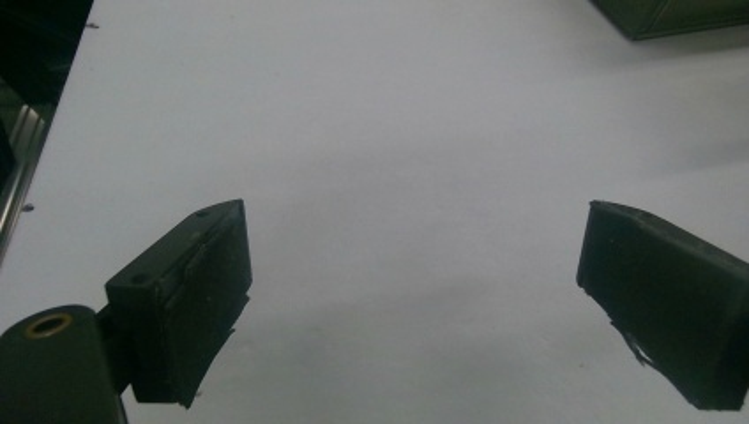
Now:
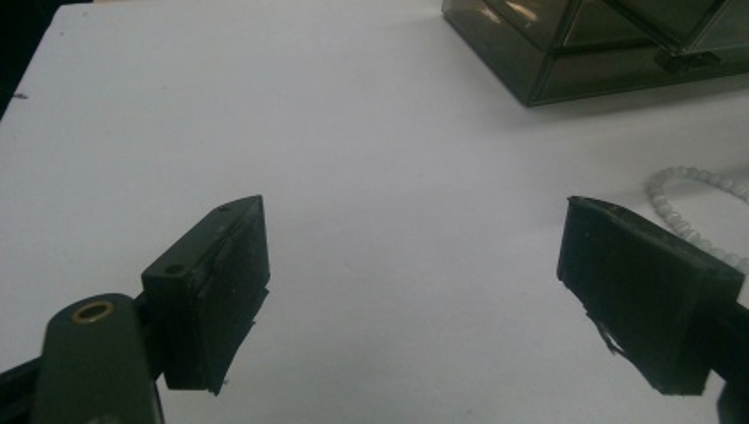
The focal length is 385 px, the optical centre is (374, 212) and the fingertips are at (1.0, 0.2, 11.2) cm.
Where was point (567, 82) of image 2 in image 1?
[687, 10]
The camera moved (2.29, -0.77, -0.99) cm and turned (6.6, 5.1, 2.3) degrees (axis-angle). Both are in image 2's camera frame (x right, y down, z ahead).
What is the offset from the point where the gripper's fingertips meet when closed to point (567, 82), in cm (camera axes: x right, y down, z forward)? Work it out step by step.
Same point in image 1: (687, 10)
Lens distortion: small
Without the rotation = (687, 10) rotated by (-6.6, -5.1, -2.3) degrees = (614, 64)
Disparity in x = 614 - 567 = 47 px
Pixels from centre = 614 - 374 = 240 px
Depth = (focal length * move right - pixels from centre * move ahead) / disparity = (385 * 2.29 - 240 * (-0.99)) / 47 = (881.65 - (-237.6)) / 47 = 1119.25 / 47 = 23.8 cm
Right of the camera ~ 12.1 cm
Down from the camera ~ -8.1 cm
Offset = (right, down, depth) - fingertips = (12.1, -8.1, 23.8) - (1.0, 0.2, 11.2) = (11.1, -8.3, 12.6) cm
Between the fingers? no
